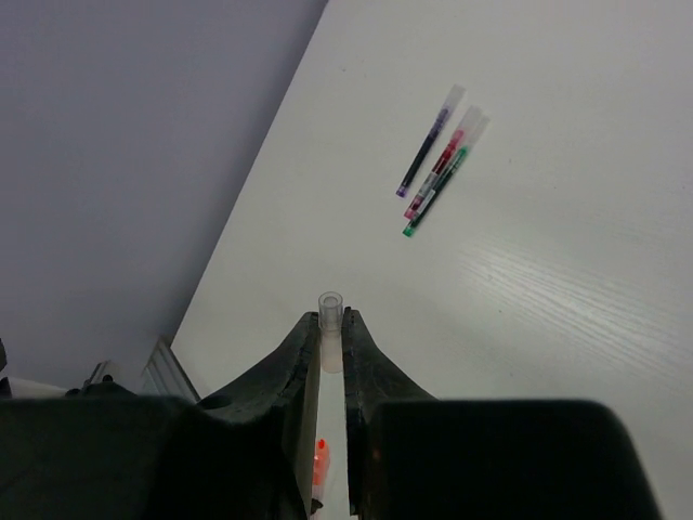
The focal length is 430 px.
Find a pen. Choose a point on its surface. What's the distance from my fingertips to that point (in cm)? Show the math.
Where the fingertips would meet: pixel (333, 318), depth ≈ 14.9 cm
Pen: pixel (456, 94), depth ≈ 48.3 cm
Ahead = object depth − fingertip depth = 48.3 − 14.9 = 33.4 cm
Right of the fingertips ≈ 12.8 cm
Down from the fingertips ≈ -21.0 cm
Straight-line distance = √(ahead² + right² + down²) = √(33.4² + 12.8² + (-21.0)²) = 41.5 cm
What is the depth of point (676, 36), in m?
0.347
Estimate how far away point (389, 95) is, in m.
0.557
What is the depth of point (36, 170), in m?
0.595
